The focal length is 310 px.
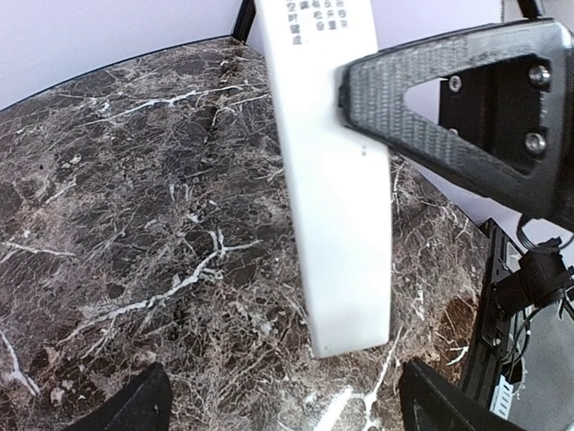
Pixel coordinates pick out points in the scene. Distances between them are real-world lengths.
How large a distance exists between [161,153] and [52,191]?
0.142m

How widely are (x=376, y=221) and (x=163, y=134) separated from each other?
35.8cm

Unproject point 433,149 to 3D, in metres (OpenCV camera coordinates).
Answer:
(0.040, -0.018, 0.072)

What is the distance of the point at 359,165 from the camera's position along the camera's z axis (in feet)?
0.257

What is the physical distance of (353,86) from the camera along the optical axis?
0.066m

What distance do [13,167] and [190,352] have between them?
0.977 feet

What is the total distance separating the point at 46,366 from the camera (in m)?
0.185

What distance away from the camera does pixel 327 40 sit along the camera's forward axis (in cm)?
6.6

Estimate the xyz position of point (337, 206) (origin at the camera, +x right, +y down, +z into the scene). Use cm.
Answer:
(1.6, -0.3, 8.3)

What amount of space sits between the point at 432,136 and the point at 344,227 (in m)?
0.035

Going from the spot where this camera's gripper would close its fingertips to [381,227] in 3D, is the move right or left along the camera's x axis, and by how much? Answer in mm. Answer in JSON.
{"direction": "right", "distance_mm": 27}

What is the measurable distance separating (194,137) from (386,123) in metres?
0.359

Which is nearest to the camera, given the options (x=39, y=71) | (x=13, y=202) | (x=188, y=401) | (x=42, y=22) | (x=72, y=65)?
(x=188, y=401)

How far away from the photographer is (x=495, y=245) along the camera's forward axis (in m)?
0.509

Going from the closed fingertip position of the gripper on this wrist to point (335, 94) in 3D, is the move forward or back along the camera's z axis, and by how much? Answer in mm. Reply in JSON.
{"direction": "back", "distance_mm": 21}

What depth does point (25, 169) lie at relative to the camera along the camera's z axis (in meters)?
0.272

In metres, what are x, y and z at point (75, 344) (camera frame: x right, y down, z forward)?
(-0.174, 0.108, 0.207)

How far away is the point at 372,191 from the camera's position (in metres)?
0.081

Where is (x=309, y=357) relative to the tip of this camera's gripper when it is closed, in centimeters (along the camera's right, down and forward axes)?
(2.7, 8.2, 18.4)

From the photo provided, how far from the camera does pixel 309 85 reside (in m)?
0.070

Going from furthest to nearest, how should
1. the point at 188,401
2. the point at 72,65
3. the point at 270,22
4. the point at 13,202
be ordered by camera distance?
the point at 72,65, the point at 13,202, the point at 188,401, the point at 270,22

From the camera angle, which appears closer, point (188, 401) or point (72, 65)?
point (188, 401)

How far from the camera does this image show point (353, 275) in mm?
92

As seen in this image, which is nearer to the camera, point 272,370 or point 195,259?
point 272,370

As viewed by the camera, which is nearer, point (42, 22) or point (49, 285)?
point (49, 285)

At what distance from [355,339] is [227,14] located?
72.4 cm

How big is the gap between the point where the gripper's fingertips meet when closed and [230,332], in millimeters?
187
